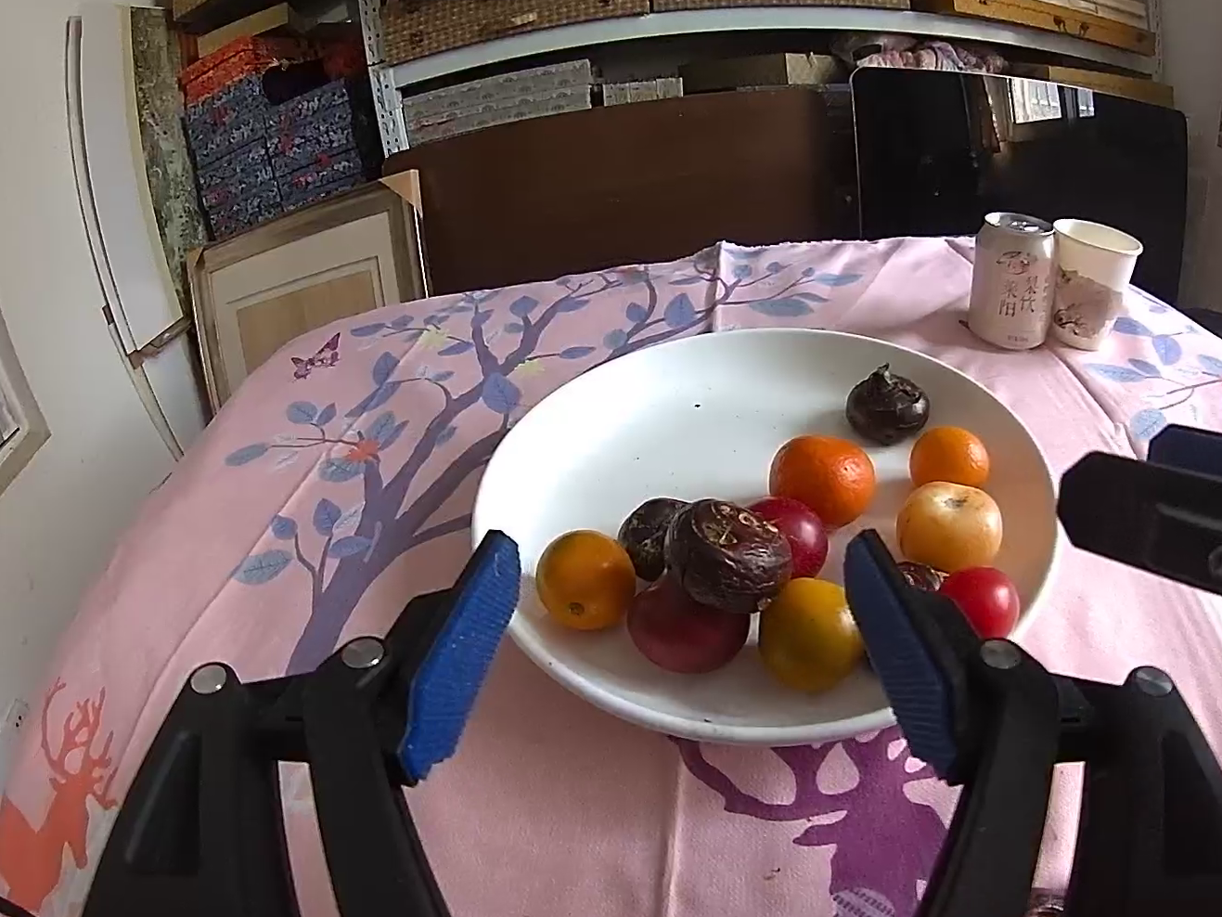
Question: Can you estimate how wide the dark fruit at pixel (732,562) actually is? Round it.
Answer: Around 4 cm.

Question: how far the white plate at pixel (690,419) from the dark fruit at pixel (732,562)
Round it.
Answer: Around 17 cm.

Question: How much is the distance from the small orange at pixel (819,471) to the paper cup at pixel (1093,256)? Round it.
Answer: Around 28 cm.

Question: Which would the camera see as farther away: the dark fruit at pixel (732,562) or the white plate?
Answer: The white plate.

